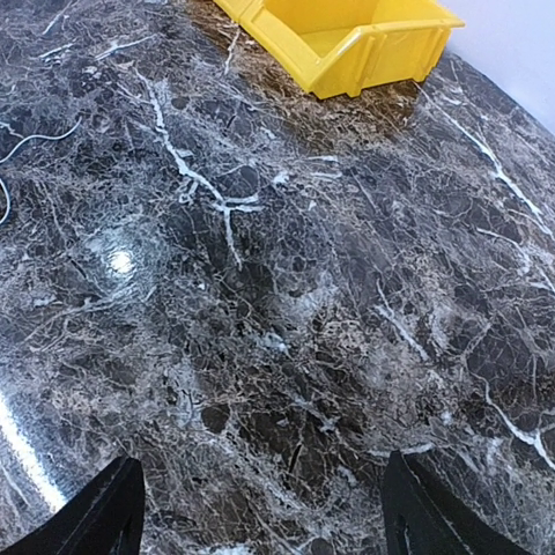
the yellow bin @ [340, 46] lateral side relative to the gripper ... right
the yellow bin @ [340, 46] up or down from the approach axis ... up
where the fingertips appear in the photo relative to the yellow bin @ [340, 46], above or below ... below
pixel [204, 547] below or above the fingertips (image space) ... below
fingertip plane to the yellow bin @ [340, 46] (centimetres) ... 25.0
